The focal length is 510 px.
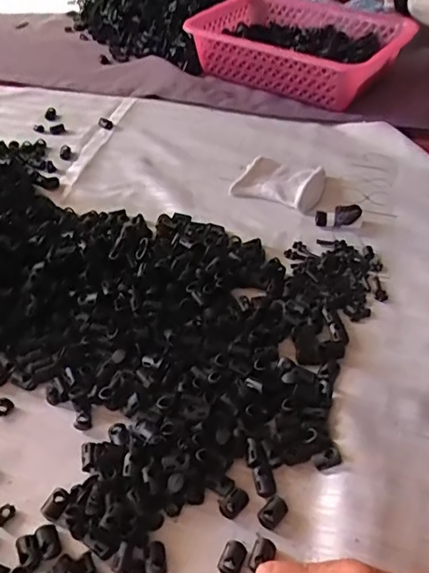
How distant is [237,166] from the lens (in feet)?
2.000

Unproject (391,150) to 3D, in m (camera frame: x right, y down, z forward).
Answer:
(0.199, -0.153, 0.580)

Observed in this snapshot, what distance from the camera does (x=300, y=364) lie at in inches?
16.41

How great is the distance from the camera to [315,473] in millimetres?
362

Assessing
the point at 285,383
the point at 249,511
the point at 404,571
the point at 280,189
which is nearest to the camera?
the point at 404,571

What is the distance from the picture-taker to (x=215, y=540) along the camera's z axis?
334 millimetres

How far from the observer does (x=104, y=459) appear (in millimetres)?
360

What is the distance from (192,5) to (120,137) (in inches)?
14.08

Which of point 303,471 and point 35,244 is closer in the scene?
point 303,471

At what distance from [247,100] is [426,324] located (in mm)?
407

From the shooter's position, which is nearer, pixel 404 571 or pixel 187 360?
pixel 404 571

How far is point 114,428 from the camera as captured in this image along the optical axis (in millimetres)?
381

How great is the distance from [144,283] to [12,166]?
23.2cm

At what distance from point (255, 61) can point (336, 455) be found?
52.6 cm

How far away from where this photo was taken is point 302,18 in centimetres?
74.6

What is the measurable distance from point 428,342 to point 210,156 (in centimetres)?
34.7

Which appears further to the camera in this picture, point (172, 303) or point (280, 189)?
point (280, 189)

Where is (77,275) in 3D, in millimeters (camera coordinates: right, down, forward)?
(-124, -10, 466)

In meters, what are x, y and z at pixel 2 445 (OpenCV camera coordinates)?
(-0.157, 0.118, 0.379)

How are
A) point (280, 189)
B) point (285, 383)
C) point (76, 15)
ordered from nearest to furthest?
point (285, 383), point (280, 189), point (76, 15)

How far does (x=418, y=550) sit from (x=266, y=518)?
0.316 ft

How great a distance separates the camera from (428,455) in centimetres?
37.0

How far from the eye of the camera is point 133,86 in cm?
74.0
